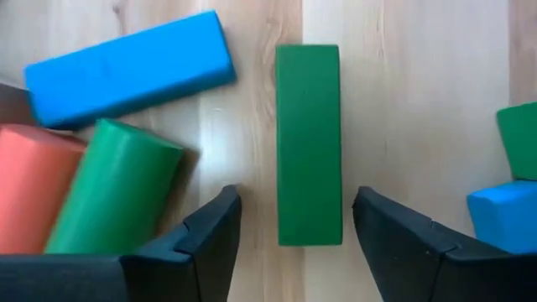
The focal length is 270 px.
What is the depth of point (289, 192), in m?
0.101
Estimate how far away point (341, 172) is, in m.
0.102
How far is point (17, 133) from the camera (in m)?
0.085
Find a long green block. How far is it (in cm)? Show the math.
Location: (310, 225)
Opposite edges: (307, 45), (310, 244)
Size in the image = sqrt((310 - 307)^2 + (244 - 45)^2) = 199 px
Physical size: about 7.5 cm
Distance = focal length * physical size / size in the image = 270 * 7.5 / 199 = 10.2 cm
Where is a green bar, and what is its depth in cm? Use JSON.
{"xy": [112, 209], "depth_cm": 8.6}
